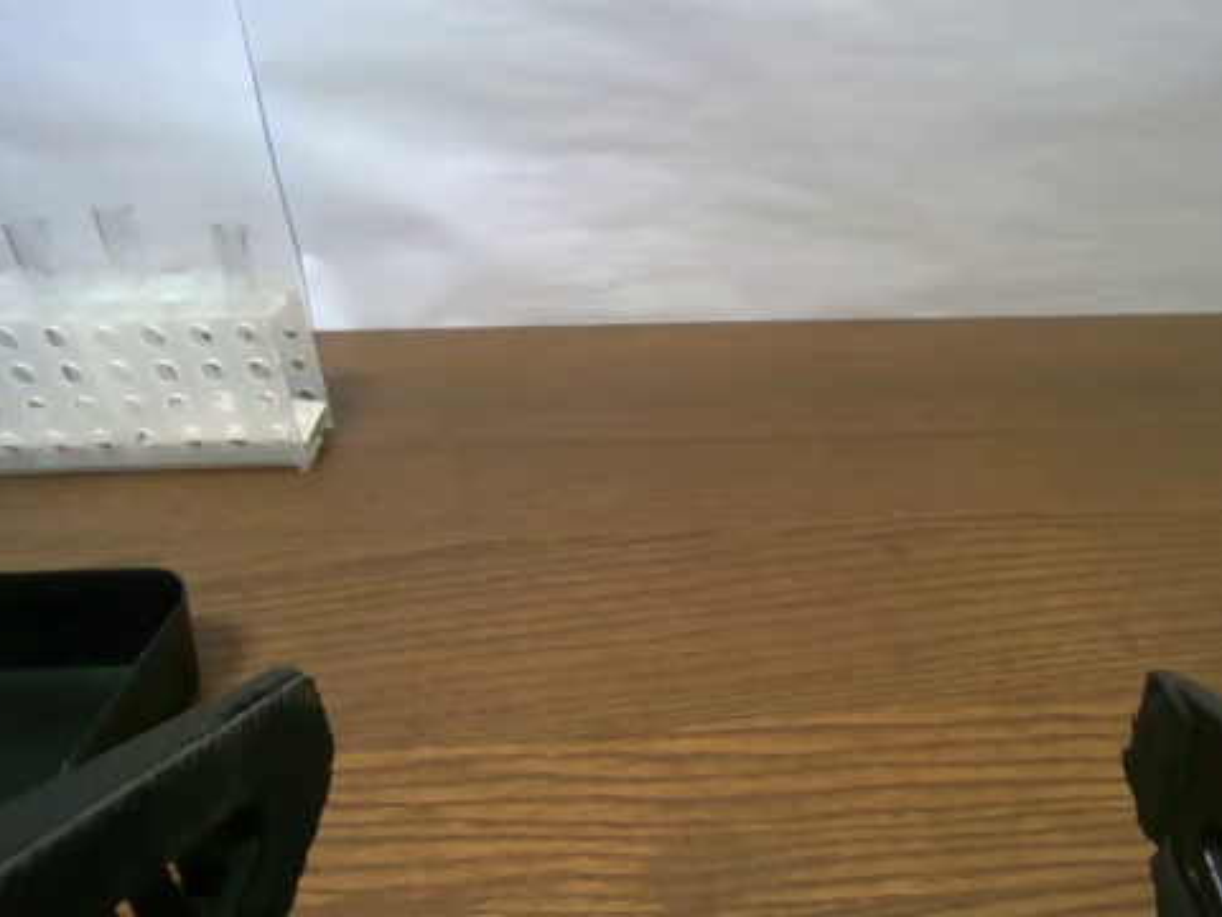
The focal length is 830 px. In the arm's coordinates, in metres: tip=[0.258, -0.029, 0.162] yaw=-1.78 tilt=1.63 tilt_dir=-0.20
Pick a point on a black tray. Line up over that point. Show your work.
Black tray: pixel (54, 650)
Where the gripper would land: below the picture
Gap right in the picture ≈ -0.268 m
Gap up in the picture ≈ 0.146 m
Picture right, in the arm's axes = (cos(yaw), sin(yaw)) = (cos(-1.78), sin(-1.78)) = (-0.208, -0.978)
Picture up, in the arm's axes = (-sin(yaw), cos(yaw)) = (0.978, -0.208)
Move = gap right × picture right + gap up × picture up = -0.268 × (-0.208, -0.978) + 0.146 × (0.978, -0.208) = (0.199, 0.232) m
Goal = tip + move = (0.258, -0.029) + (0.199, 0.232) = (0.457, 0.203) m
Distance to move = √(0.199² + 0.232²) = 0.306 m
Lined up already (within 0.02 m)? 0.306 ≥ 0.02, so no
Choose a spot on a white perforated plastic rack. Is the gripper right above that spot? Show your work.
White perforated plastic rack: pixel (115, 370)
Where the gripper would land: below the picture
Gap right in the picture ≈ -0.326 m
Gap up in the picture ≈ 0.285 m
Picture right, in the arm's axes = (cos(yaw), sin(yaw)) = (cos(-1.78), sin(-1.78)) = (-0.208, -0.978)
Picture up, in the arm's axes = (-sin(yaw), cos(yaw)) = (0.978, -0.208)
Move = gap right × picture right + gap up × picture up = -0.326 × (-0.208, -0.978) + 0.285 × (0.978, -0.208) = (0.347, 0.260) m
Goal = tip + move = (0.258, -0.029) + (0.347, 0.260) = (0.605, 0.231) m
Distance to move = √(0.347² + 0.260²) = 0.434 m
Lined up (within 0.02 m)? 0.434 ≥ 0.02, so no
